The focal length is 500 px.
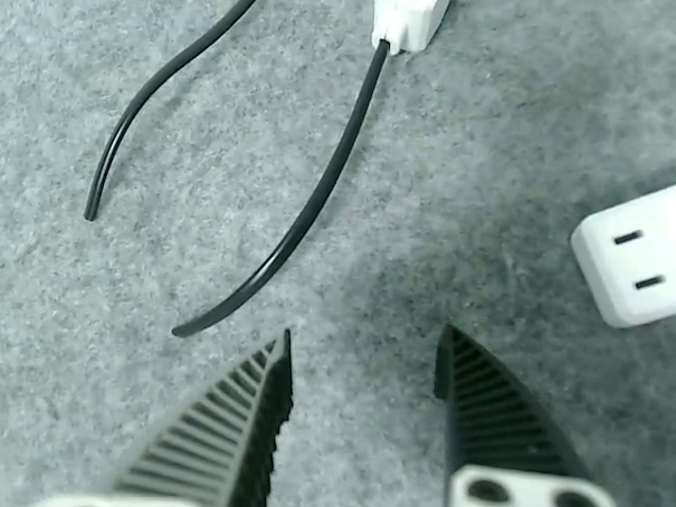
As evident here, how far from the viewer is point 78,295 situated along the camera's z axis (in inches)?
7.53

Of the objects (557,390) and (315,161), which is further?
(315,161)

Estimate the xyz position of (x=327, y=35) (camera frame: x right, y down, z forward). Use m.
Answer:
(-0.004, -0.080, 0.186)

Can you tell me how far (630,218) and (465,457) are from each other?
0.08 metres

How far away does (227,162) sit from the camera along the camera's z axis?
0.608ft

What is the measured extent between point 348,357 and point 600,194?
0.09 metres

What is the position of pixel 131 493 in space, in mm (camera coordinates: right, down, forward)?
(-32, 37, 78)

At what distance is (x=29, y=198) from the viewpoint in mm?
209

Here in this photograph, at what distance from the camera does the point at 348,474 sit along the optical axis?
0.495 ft

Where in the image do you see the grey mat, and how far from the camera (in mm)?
[524,134], 158 mm

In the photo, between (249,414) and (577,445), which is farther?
(577,445)

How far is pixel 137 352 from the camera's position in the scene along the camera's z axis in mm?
180

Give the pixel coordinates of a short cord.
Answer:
(313, 201)

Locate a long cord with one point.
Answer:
(156, 88)

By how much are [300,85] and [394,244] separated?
0.230 ft

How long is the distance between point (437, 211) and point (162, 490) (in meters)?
0.11

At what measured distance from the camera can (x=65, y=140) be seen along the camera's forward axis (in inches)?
8.27

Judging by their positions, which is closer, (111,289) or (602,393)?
(602,393)

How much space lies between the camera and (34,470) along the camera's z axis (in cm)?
18.1

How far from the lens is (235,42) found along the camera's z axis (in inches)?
7.77
